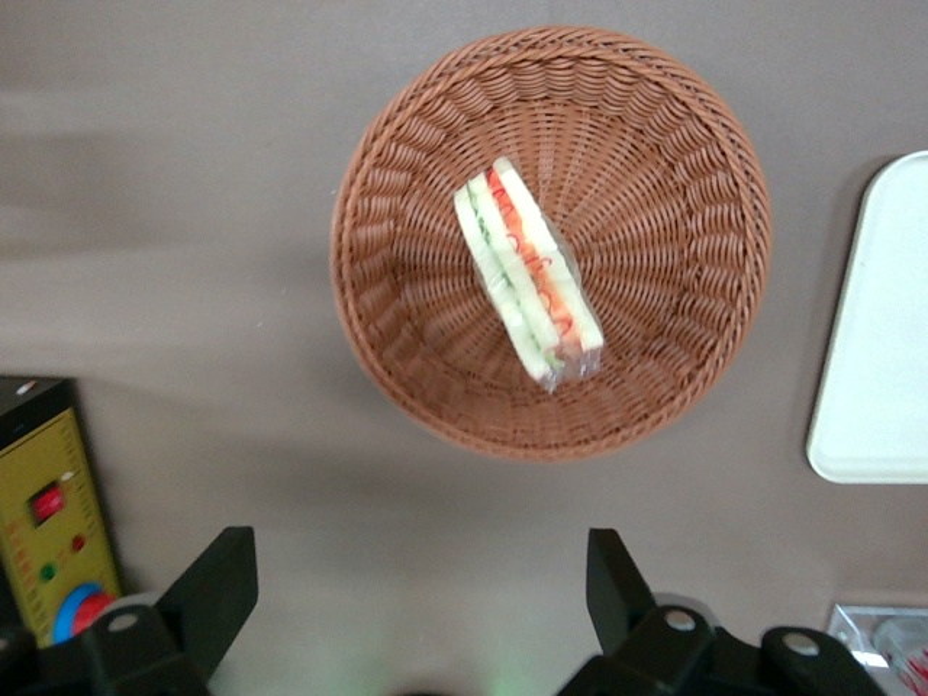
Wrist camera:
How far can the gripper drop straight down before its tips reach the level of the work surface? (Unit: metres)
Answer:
0.296
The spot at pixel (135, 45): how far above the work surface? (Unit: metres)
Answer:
0.000
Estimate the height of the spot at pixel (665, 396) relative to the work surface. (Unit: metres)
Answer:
0.047
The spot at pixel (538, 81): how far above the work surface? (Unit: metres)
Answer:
0.033
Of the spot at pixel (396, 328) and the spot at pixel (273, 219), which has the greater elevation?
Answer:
spot at pixel (396, 328)
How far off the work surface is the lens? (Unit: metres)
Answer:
0.430
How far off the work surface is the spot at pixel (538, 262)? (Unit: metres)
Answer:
0.093
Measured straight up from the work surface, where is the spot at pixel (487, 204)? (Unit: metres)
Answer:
0.052
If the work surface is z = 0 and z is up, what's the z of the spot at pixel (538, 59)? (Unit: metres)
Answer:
0.059
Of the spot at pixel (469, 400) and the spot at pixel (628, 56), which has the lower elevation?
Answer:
spot at pixel (469, 400)
